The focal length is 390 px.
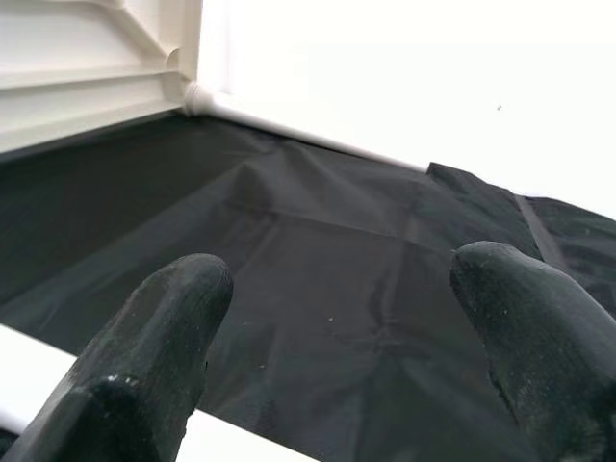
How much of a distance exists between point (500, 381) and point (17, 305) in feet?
0.68

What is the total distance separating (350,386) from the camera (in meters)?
0.18

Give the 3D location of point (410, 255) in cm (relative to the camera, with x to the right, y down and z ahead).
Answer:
(7.8, 2.4, 30.4)

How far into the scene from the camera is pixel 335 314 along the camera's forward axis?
0.23 m

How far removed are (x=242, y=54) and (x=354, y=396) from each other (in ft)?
1.82

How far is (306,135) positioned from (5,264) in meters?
0.41

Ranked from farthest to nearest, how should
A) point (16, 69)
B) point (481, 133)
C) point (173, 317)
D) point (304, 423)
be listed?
1. point (481, 133)
2. point (16, 69)
3. point (304, 423)
4. point (173, 317)

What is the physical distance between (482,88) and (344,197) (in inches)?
10.69

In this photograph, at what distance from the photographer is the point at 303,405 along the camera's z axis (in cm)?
16.7

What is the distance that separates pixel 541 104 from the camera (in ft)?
1.62

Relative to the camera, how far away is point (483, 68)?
0.50m

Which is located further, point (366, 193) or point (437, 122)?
point (437, 122)

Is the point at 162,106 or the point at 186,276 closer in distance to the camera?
the point at 186,276

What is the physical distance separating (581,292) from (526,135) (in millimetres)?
515

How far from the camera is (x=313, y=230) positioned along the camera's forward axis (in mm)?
315

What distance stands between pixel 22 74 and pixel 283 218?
0.865ft

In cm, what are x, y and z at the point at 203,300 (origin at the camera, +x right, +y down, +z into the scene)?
(-2.2, 1.6, 8.0)

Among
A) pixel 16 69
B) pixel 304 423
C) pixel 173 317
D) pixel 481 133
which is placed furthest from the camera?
pixel 481 133

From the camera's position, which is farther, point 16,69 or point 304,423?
point 16,69

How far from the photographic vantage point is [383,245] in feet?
1.02

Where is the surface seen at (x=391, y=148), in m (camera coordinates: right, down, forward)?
(0.116, -0.109, 0.557)

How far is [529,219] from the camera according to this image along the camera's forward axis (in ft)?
1.46

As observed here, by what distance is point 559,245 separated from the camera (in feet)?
1.29
